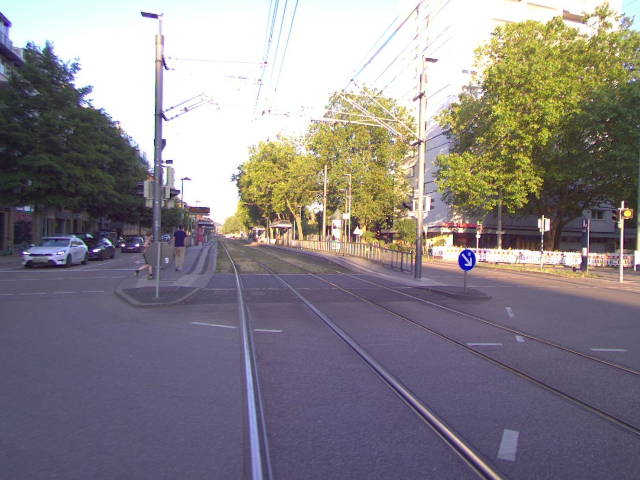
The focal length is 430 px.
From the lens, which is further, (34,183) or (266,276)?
(34,183)

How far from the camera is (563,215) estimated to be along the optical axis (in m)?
47.6

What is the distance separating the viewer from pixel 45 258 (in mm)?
20025

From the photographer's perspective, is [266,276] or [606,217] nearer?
[266,276]

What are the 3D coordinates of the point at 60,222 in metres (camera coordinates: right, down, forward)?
(-29.24, -1.89, 50.06)

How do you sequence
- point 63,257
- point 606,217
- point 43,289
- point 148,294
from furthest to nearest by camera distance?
point 606,217 > point 63,257 > point 43,289 > point 148,294

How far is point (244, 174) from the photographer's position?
75.2 metres

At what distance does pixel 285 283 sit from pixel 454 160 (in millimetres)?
26634

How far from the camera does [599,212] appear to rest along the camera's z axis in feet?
186

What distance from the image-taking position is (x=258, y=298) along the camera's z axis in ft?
33.8

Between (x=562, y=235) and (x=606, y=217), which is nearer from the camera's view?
(x=562, y=235)

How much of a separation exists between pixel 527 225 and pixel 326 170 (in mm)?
27126

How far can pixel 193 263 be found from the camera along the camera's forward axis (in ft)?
66.9

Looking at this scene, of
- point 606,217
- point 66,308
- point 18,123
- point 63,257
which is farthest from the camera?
point 606,217

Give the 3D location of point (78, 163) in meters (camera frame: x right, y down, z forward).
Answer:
(-17.72, -5.37, 32.45)

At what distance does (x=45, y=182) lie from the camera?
95.0 feet

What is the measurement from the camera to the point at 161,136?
48.1 feet

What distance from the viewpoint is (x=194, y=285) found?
38.7 ft

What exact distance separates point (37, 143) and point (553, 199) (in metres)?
48.6

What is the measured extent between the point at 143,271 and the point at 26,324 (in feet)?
31.2

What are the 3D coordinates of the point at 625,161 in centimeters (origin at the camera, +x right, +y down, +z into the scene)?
(2058, -509, 2795)

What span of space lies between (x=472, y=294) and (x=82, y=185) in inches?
1106

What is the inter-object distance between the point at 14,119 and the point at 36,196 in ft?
15.9
